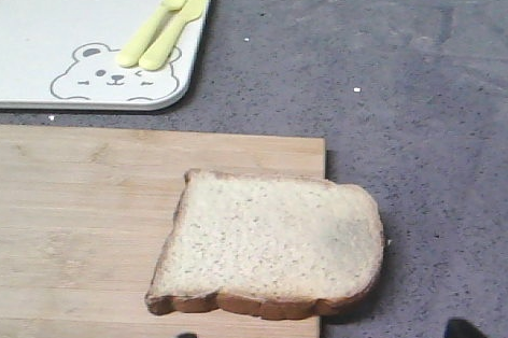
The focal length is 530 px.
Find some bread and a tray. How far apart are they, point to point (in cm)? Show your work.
Bread: at (274, 247), depth: about 33.3 cm
Tray: at (51, 33), depth: about 53.9 cm
Offset across the image: about 31.7 cm
Depth offset = 53.9 - 33.3 = 20.6 cm
Straight-line distance = sqrt(offset across the image^2 + depth offset^2) = sqrt(31.7^2 + 20.6^2) = 37.8 cm
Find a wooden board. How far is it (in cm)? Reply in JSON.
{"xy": [76, 201], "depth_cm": 37.6}
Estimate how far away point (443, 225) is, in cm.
39.1
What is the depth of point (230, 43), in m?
0.545
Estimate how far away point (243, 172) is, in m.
0.400
